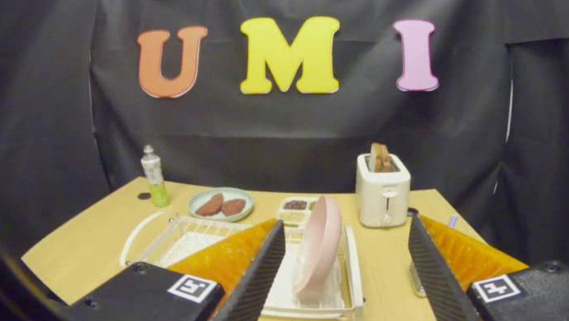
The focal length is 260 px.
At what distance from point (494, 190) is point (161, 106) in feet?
4.84

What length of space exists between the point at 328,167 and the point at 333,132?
0.501ft

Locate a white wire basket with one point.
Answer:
[171, 235]

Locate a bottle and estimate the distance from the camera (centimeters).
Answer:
(154, 178), 74.8 centimeters

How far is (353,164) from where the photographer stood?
957 millimetres

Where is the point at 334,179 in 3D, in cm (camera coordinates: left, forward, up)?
(-18.6, 98.4, -8.3)

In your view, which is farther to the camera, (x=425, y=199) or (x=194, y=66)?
(x=194, y=66)

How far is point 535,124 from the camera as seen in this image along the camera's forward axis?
2.019 ft

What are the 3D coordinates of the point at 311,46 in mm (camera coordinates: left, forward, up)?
(-81, 835, 450)

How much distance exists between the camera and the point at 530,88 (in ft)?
2.00

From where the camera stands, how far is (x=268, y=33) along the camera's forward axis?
0.84 metres

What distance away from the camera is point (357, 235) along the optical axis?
25.38 inches

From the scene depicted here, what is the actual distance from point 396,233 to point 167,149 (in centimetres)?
90.0

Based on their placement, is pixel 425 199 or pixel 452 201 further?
pixel 452 201

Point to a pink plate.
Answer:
(319,247)

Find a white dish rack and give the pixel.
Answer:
[350,296]

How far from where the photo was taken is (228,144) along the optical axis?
3.231 feet

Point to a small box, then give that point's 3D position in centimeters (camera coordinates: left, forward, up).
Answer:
(296, 210), at (-2.9, 77.2, -17.0)

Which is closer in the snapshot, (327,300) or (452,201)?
(327,300)

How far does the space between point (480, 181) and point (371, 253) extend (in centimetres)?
72.7

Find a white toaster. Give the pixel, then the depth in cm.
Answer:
[382, 190], 61.6 cm

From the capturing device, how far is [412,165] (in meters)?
0.93

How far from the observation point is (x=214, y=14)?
826 mm
